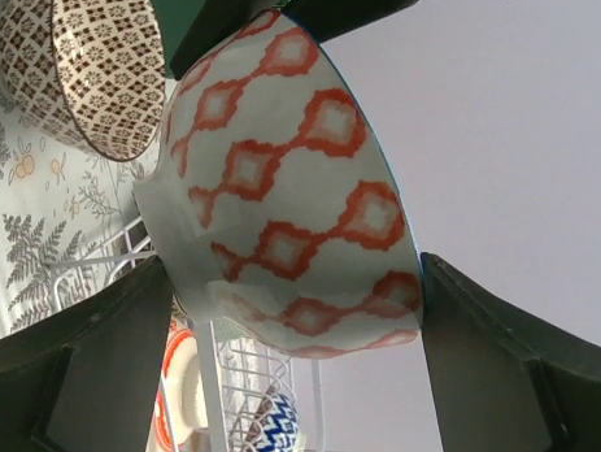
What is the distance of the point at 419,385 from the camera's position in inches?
30.62

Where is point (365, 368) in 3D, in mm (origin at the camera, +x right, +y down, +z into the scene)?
(99, 215, 786)

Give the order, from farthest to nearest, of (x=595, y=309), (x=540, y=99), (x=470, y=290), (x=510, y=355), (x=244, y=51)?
(x=595, y=309) → (x=540, y=99) → (x=244, y=51) → (x=470, y=290) → (x=510, y=355)

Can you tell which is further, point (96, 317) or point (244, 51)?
point (244, 51)

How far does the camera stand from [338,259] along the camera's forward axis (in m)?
0.12

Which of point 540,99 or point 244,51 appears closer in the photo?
point 244,51

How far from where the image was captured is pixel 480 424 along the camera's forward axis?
0.316ft

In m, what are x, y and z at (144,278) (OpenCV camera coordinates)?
(-0.037, 0.012, 0.122)

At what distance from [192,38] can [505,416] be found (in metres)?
0.13

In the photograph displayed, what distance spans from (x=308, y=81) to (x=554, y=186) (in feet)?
1.99

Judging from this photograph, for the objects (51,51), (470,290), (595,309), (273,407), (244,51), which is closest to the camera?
(470,290)

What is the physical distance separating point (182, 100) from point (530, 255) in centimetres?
63.5

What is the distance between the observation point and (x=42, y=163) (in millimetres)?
308

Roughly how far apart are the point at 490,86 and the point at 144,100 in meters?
0.45

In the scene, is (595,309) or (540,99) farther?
(595,309)

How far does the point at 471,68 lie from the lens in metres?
0.61

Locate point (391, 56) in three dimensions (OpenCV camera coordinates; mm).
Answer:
(113, -210, 621)

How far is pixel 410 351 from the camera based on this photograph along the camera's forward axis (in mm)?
761

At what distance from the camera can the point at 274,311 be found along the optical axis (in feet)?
0.45

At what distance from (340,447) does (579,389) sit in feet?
2.81

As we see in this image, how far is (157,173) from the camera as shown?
0.486ft

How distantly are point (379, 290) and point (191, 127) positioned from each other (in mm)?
66

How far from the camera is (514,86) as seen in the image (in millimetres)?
607
